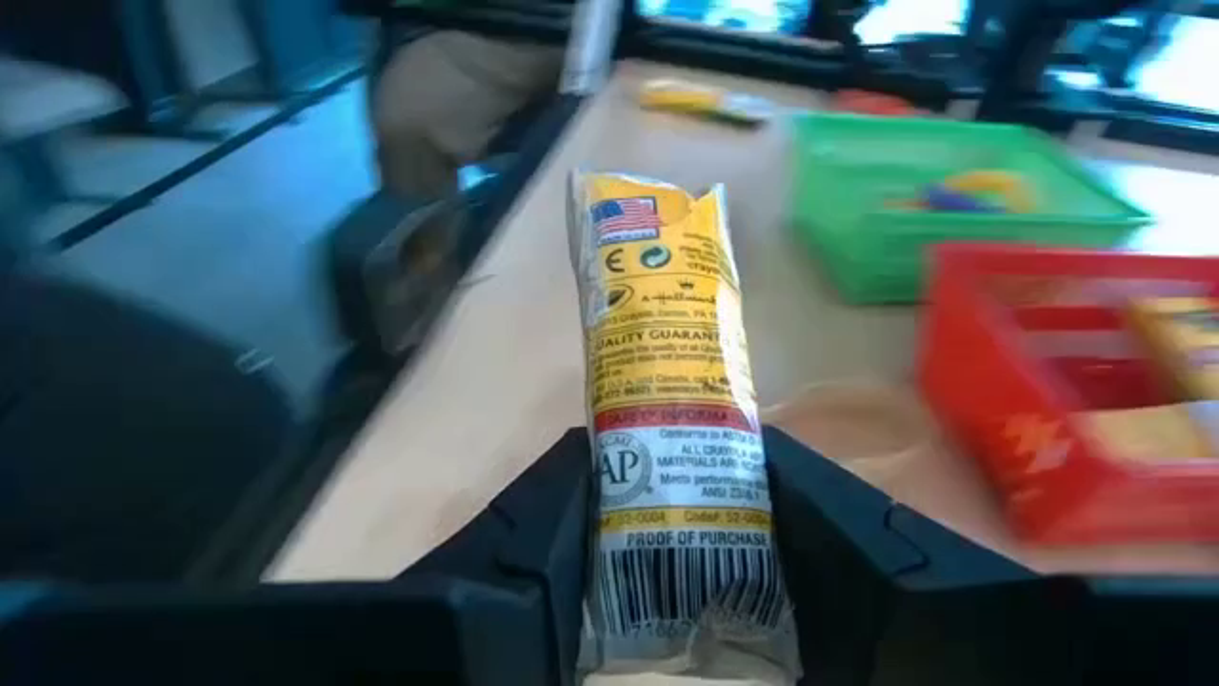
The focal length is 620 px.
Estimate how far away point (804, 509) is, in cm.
7.7
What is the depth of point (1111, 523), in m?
0.191
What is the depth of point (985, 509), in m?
0.214
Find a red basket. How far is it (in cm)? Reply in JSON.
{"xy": [1025, 389], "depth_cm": 19.0}
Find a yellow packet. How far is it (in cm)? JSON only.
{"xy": [688, 606], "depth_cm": 7.7}
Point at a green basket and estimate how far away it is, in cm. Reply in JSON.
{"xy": [869, 159], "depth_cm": 35.8}
